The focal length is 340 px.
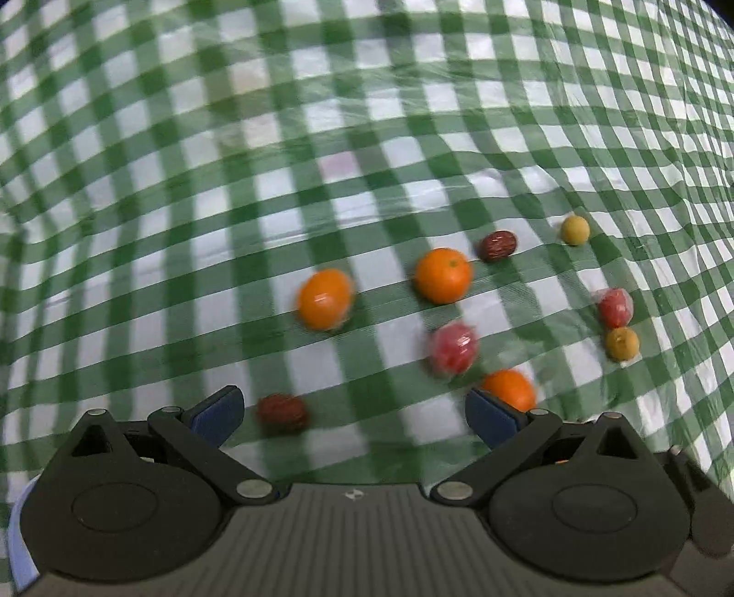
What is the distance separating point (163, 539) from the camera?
1.55 inches

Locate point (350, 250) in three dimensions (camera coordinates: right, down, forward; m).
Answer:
(-0.004, -0.041, 0.252)

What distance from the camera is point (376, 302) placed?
0.23m

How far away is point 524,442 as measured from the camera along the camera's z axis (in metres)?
0.07

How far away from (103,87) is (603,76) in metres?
0.57

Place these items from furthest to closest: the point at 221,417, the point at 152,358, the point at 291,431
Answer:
the point at 152,358
the point at 291,431
the point at 221,417

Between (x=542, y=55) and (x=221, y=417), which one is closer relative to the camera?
(x=221, y=417)

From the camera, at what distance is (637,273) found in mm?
230

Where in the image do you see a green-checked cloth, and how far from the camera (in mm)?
[367,138], 299 mm

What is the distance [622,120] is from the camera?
285 millimetres

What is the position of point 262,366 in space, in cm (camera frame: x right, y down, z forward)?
(-6.1, 3.9, 21.4)

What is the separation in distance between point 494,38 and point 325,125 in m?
0.22

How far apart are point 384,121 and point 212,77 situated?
0.17 m

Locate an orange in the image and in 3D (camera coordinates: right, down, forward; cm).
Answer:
(509, 391), at (8.5, 4.7, 17.1)

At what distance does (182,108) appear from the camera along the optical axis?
0.827 ft

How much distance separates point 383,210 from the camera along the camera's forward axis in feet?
0.88

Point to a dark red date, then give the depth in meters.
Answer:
[282, 412], 0.191 meters

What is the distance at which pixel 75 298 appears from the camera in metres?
0.24

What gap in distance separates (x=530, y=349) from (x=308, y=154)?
0.821ft

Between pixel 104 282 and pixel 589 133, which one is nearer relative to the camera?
pixel 104 282
